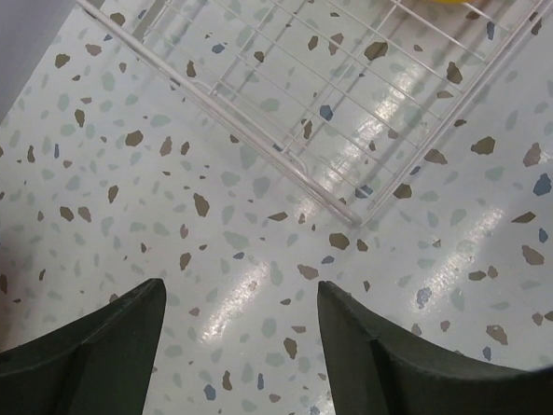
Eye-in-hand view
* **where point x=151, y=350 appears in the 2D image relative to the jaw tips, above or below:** below
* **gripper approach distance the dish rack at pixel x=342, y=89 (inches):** 9
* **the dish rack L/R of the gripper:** right
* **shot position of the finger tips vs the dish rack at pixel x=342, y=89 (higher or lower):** lower
